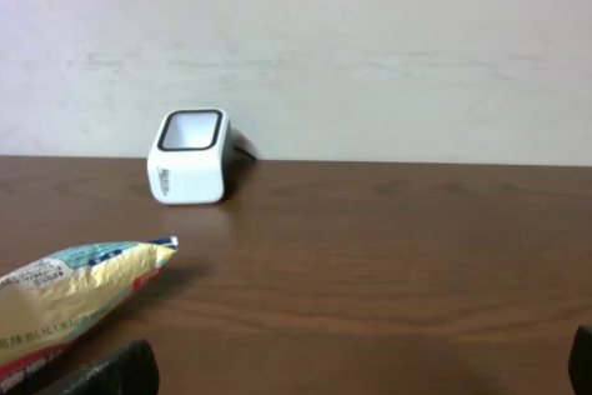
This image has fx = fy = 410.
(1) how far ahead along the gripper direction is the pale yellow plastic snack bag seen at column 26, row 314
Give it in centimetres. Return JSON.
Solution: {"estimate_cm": 13}
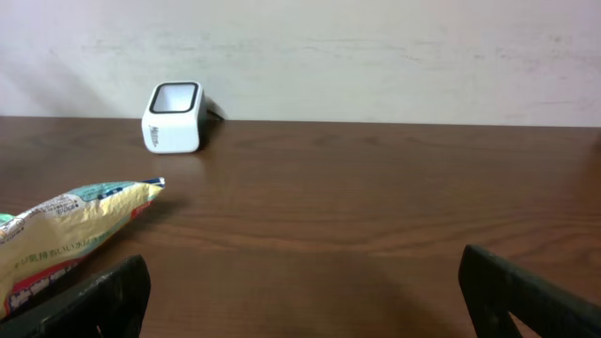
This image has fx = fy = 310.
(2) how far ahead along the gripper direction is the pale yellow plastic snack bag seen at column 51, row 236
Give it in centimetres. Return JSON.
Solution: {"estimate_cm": 13}
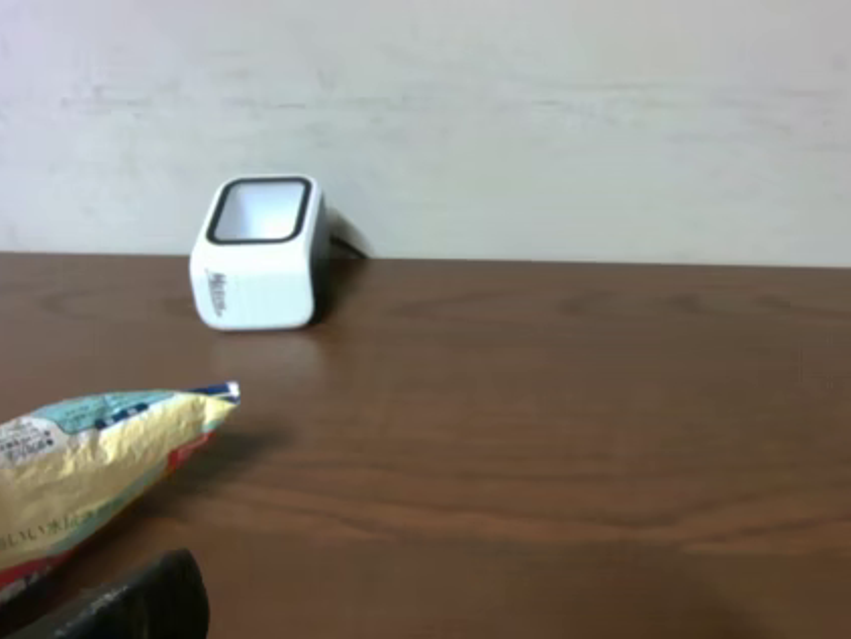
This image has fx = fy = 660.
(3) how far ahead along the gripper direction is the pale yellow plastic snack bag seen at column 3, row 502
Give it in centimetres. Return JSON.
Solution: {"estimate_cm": 13}
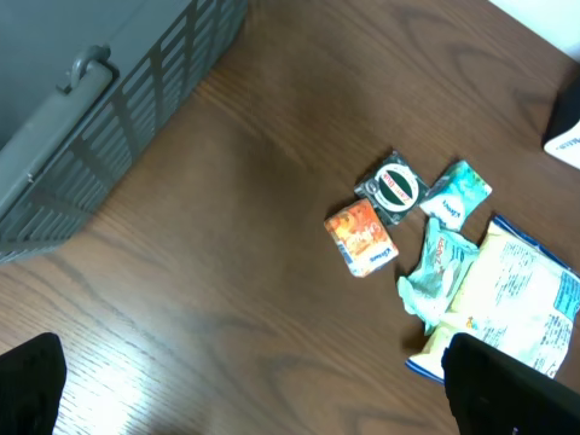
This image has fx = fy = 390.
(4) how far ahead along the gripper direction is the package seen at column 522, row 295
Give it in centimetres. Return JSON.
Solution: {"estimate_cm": 27}
